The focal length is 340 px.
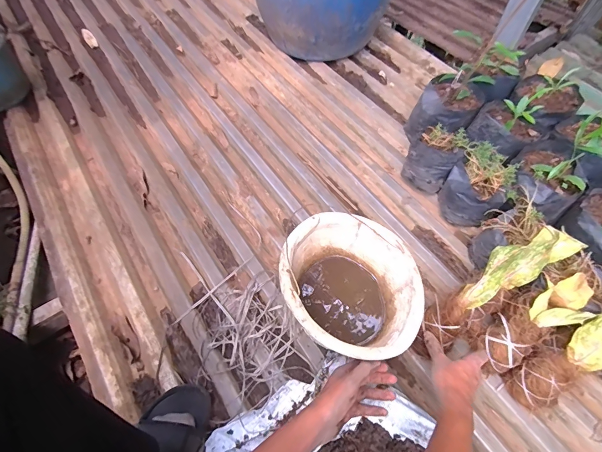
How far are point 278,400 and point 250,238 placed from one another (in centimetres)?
37.1

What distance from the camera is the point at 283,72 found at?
115.9cm

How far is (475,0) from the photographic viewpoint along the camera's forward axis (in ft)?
4.450

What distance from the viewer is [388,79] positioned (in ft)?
3.765

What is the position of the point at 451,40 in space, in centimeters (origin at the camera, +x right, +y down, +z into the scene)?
(54.4, -66.9, 121.7)

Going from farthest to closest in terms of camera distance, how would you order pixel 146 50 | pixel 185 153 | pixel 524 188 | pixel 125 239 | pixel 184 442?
1. pixel 146 50
2. pixel 185 153
3. pixel 125 239
4. pixel 524 188
5. pixel 184 442

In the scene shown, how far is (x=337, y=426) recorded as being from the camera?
1.527 ft

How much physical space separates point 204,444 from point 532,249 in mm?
648

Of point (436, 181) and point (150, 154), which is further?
point (150, 154)

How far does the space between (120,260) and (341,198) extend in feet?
1.792

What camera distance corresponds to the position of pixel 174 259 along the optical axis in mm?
783

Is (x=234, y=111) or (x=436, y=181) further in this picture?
(x=234, y=111)

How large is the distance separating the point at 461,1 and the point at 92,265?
5.311 feet

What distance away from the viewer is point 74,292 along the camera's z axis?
718 millimetres

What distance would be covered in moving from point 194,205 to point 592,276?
85.3cm

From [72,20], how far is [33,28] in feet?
0.559

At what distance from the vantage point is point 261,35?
1.278 meters

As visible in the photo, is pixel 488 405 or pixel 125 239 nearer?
pixel 488 405

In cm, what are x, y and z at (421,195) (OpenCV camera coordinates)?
(31.7, -8.1, 88.8)

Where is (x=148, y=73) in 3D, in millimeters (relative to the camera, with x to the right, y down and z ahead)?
(-516, -516, 1141)

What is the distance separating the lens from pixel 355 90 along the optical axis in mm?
1082

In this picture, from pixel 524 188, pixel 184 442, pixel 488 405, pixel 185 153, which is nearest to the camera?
pixel 184 442

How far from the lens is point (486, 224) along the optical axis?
0.710m
